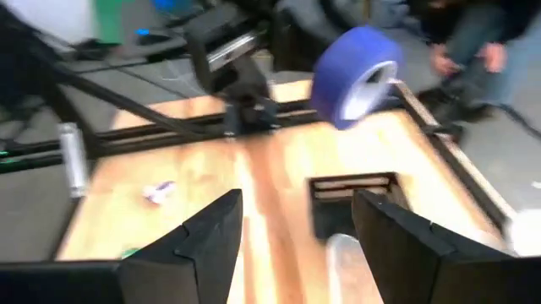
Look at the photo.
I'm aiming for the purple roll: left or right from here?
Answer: right
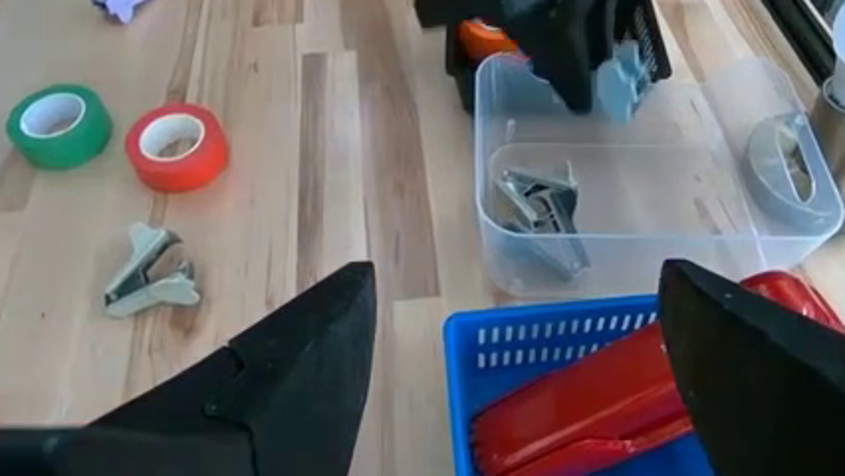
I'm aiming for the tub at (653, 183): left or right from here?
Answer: right
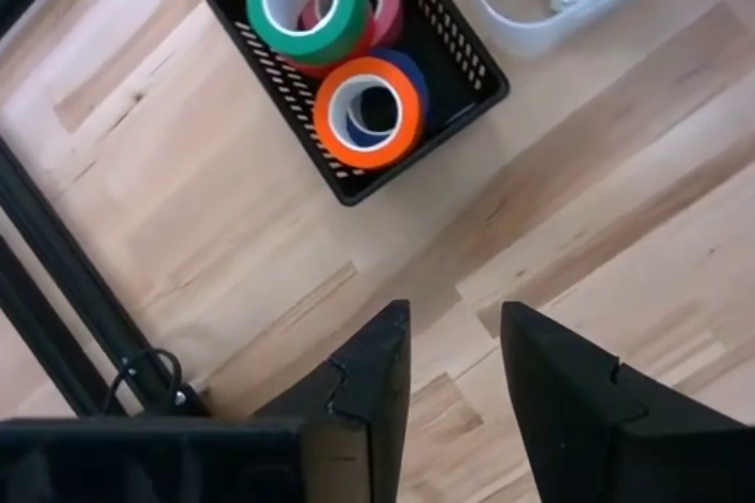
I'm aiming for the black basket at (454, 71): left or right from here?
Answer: right
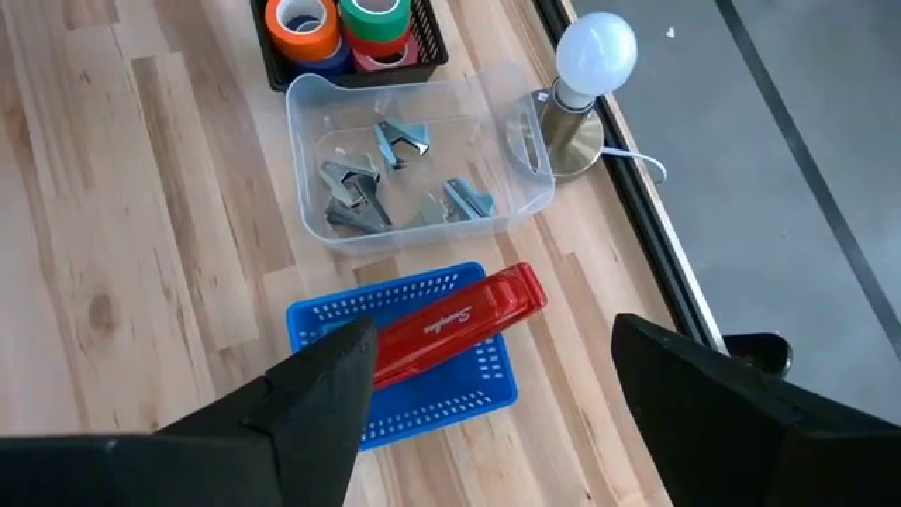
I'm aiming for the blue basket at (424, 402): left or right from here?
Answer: left
